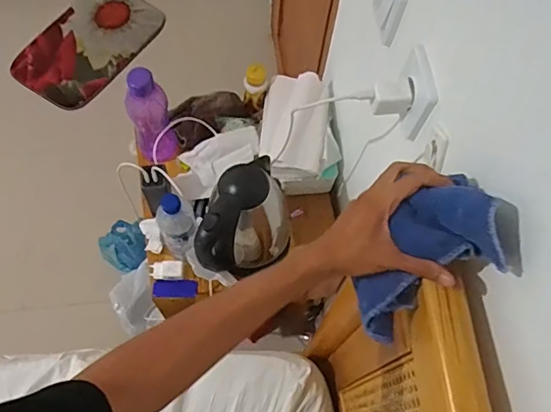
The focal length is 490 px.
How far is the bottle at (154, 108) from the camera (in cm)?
95.5
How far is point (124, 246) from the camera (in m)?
1.454
